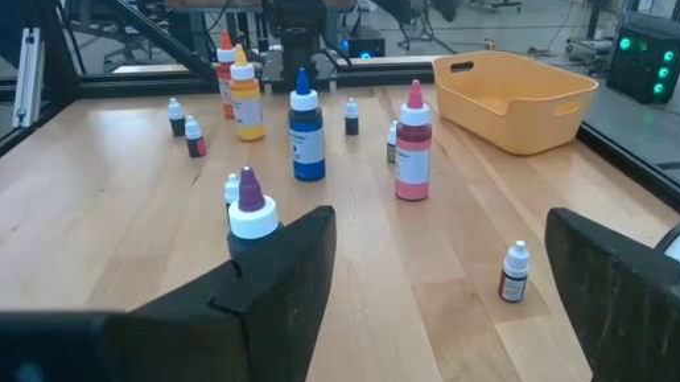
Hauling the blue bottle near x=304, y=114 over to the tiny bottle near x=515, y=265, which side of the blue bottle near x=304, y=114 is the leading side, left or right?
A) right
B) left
A)
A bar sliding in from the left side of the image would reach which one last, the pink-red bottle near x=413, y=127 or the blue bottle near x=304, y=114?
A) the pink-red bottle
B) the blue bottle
A)
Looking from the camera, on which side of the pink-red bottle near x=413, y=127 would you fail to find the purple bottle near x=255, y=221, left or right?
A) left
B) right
B)
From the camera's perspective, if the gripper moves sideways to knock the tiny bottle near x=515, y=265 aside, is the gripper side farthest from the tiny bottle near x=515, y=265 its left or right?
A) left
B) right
A)
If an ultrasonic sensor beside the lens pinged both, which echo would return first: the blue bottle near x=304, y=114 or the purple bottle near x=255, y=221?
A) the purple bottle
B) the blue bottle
A)
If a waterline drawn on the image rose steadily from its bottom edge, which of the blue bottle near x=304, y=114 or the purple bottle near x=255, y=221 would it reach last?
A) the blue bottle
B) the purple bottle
A)
